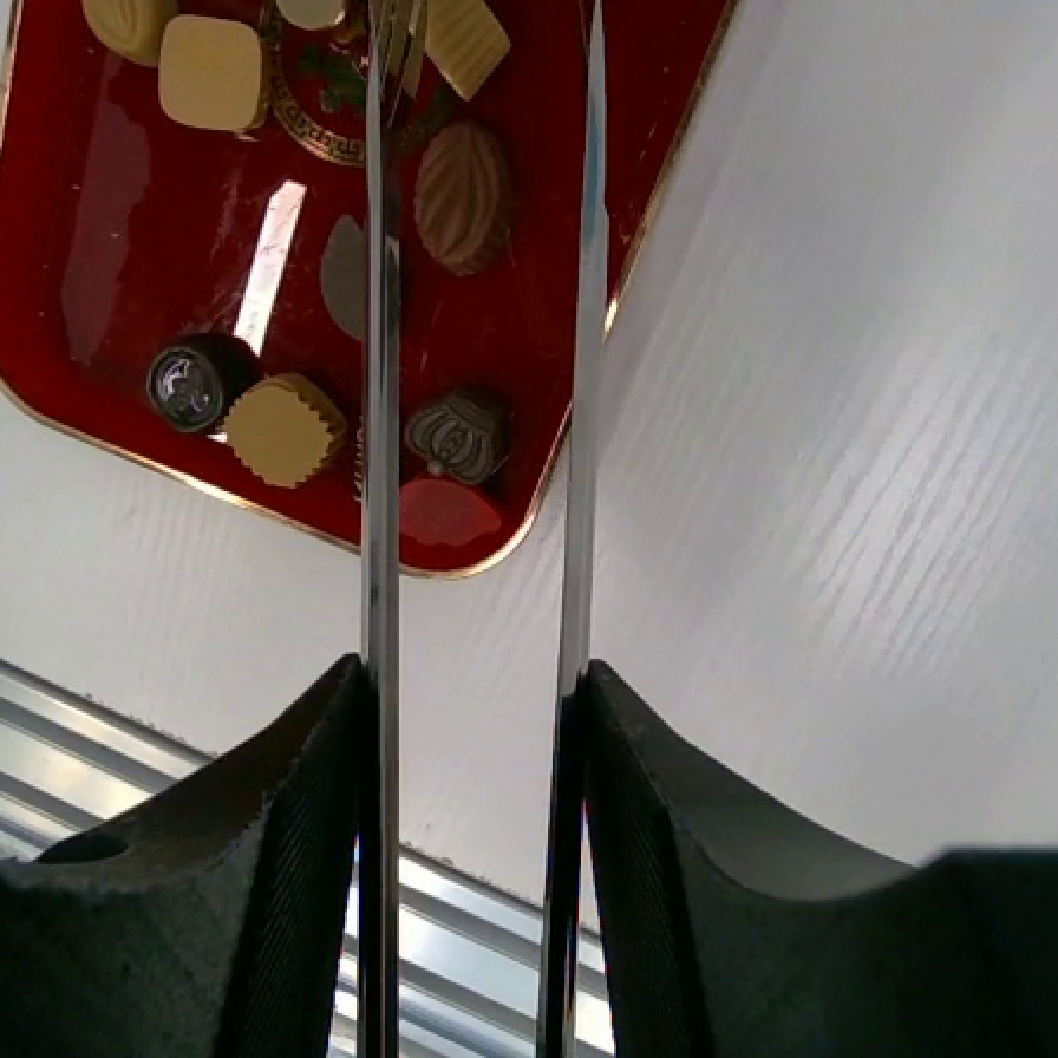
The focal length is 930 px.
Measured across, the chocolate seen at (464, 190) comes to 2.3 centimeters.
The estimated depth of the red tray seen at (121, 218) from the camera is 25.5 centimeters.
Along its longest axis, the chocolate seen at (464, 190) measures 3.4 centimeters.
The z-distance from the camera to the chocolate seen at (464, 190) is 22.2 centimeters.
